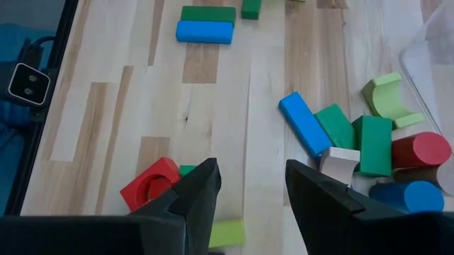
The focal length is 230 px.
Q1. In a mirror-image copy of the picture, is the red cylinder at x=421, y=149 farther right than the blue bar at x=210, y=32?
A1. no

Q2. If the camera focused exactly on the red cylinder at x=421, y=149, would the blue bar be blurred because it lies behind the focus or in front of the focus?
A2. behind the focus

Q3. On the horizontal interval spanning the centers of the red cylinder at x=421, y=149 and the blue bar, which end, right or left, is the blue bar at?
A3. left

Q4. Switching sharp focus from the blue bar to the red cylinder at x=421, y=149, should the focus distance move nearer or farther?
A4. nearer

